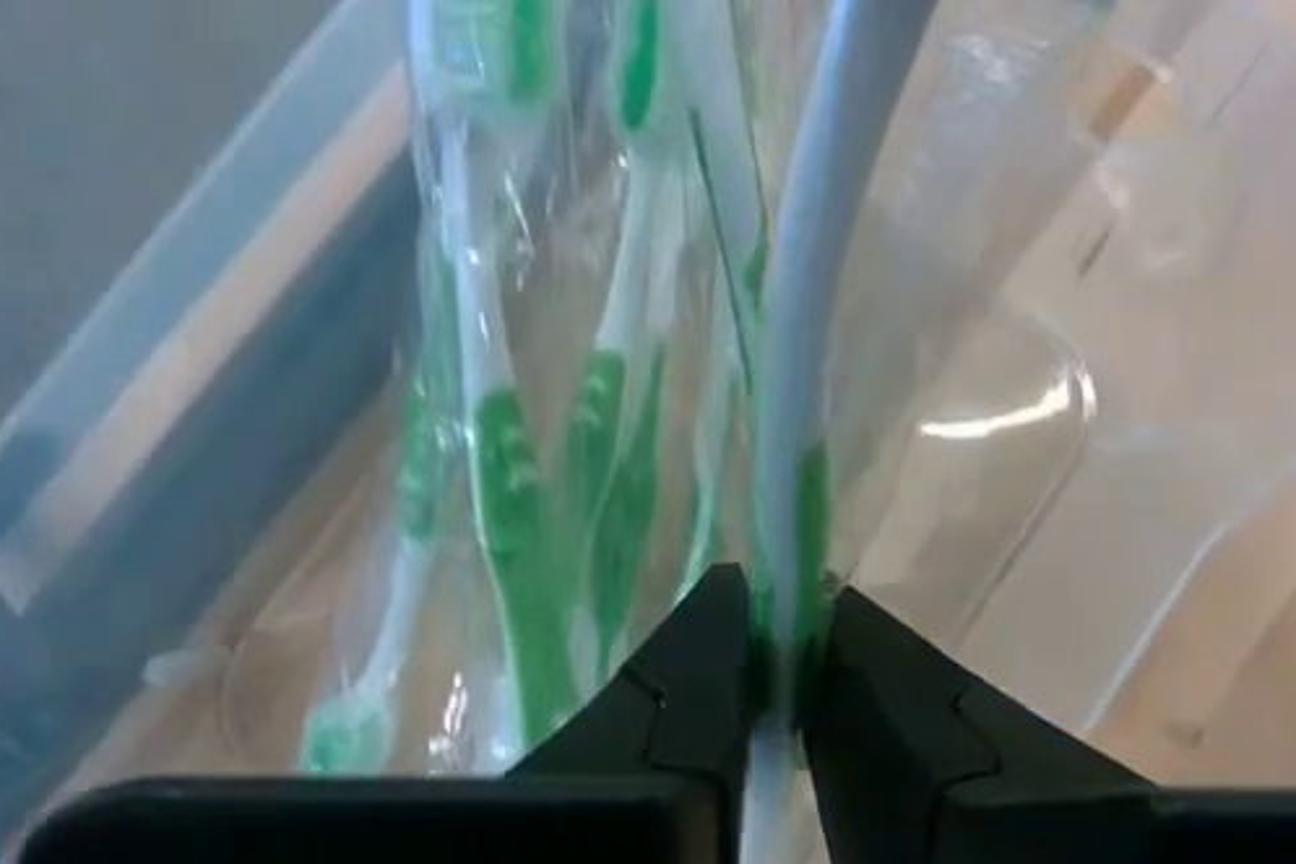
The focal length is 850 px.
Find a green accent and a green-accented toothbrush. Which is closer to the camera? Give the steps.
Green accent: pixel (631, 498), depth ≈ 12.4 cm
Green-accented toothbrush: pixel (480, 40), depth ≈ 9.7 cm
Comparison: 9.7 < 12.4
Closer: green-accented toothbrush
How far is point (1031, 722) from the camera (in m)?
0.067
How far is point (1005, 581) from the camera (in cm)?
17.6
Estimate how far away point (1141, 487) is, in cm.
17.8
